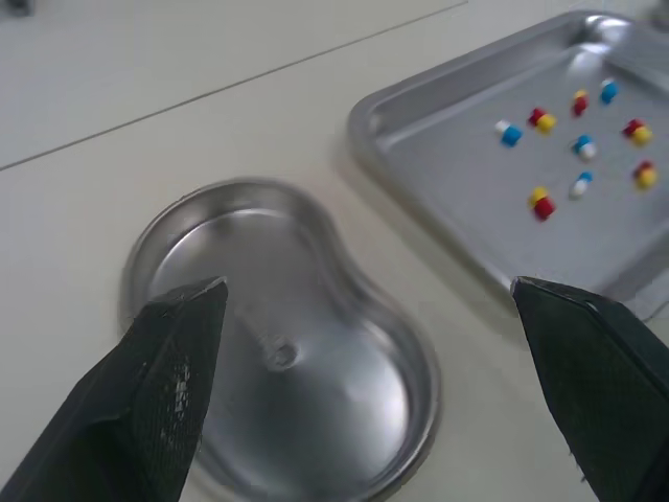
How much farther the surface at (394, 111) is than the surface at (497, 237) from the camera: 4.2 centimetres.
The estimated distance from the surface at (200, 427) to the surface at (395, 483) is 10.3 centimetres.
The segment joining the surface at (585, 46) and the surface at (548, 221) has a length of 22.6 centimetres.
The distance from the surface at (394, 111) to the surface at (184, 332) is 25.0 centimetres.
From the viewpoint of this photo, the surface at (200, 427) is 8.1 centimetres away.
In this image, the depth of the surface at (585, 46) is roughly 37.0 centimetres.
